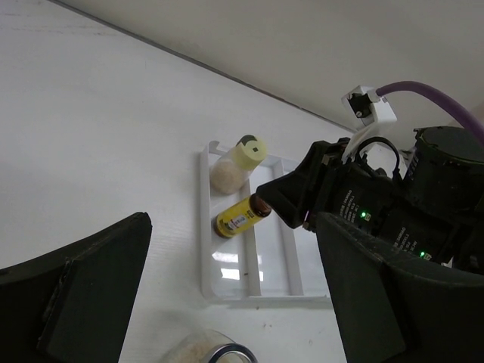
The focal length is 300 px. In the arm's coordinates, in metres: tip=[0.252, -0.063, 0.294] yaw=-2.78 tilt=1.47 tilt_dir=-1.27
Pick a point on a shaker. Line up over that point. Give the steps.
Shaker: at (239, 157)
Going straight down, the gripper lands at: (128, 308)
Offset right in the picture ≈ 0.104 m
Offset up in the picture ≈ 0.207 m
Picture right, in the arm's axes = (cos(yaw), sin(yaw)) = (cos(-2.78), sin(-2.78)) = (-0.935, -0.354)
Picture up, in the arm's axes = (-sin(yaw), cos(yaw)) = (0.354, -0.935)
Move = offset right × picture right + offset up × picture up = 0.104 × (-0.935, -0.354) + 0.207 × (0.354, -0.935) = (-0.024, -0.230) m
Goal = tip + move = (0.252, -0.063) + (-0.024, -0.230) = (0.228, -0.293) m
Length of the move = √((-0.024)² + (-0.230)²) = 0.231 m
Already lined up (within 0.02 m)? 0.231 ≥ 0.02, so no
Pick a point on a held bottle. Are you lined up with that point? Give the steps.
Held bottle: at (240, 217)
Going straight down, the gripper lands at: (128, 308)
Offset right in the picture ≈ 0.118 m
Offset up in the picture ≈ 0.121 m
Picture right, in the arm's axes = (cos(yaw), sin(yaw)) = (cos(-2.78), sin(-2.78)) = (-0.935, -0.354)
Picture up, in the arm's axes = (-sin(yaw), cos(yaw)) = (0.354, -0.935)
Move = offset right × picture right + offset up × picture up = 0.118 × (-0.935, -0.354) + 0.121 × (0.354, -0.935) = (-0.067, -0.155) m
Goal = tip + move = (0.252, -0.063) + (-0.067, -0.155) = (0.185, -0.218) m
Length of the move = √((-0.067)² + (-0.155)²) = 0.169 m
Lined up (within 0.02 m)? 0.169 ≥ 0.02, so no
